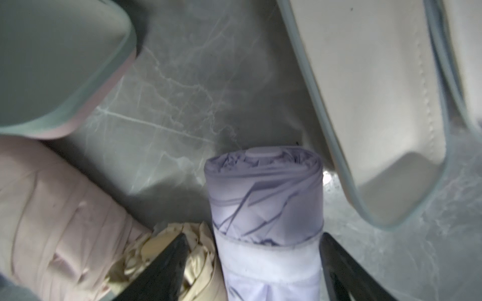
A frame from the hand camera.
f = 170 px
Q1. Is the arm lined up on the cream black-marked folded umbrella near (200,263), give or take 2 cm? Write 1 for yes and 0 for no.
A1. 0

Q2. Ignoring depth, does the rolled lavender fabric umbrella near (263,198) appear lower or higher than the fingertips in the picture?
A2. higher

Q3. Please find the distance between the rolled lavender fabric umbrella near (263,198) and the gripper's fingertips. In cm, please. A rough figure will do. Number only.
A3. 3

